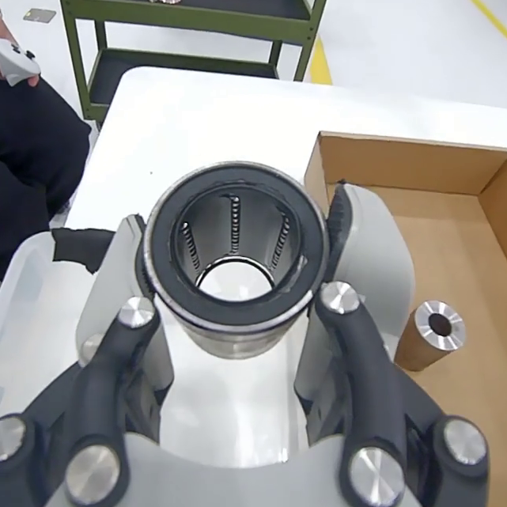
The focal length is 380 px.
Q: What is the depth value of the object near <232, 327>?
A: approximately 97 mm
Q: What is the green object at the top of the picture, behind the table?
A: A cart with shelves
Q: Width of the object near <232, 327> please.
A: approximately 51 mm
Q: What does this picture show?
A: A robot gripper holds a hollow metal cylinder with a dark rim over a white table, beside an open cardboard box with a smaller metal cylinder in it.
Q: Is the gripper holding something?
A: Yes, it is holding a hollow cylindrical part.
